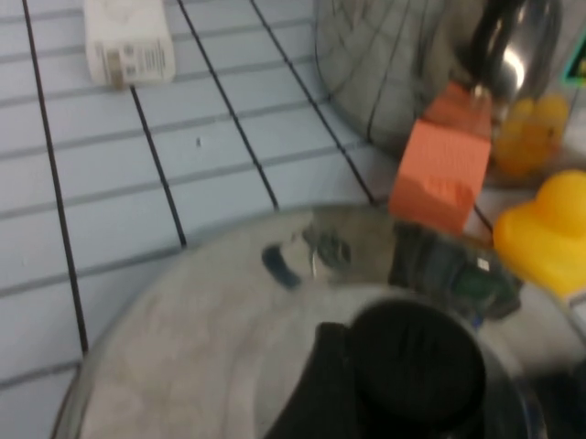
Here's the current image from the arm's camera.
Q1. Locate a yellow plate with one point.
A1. This photo doesn't show any yellow plate.

Q2. Which is nearer to the camera, would you say: the lid @ column 200, row 337 or point column 180, row 55?
A2. Looking at the lid @ column 200, row 337 and point column 180, row 55, what sits nearer the lens is the lid @ column 200, row 337.

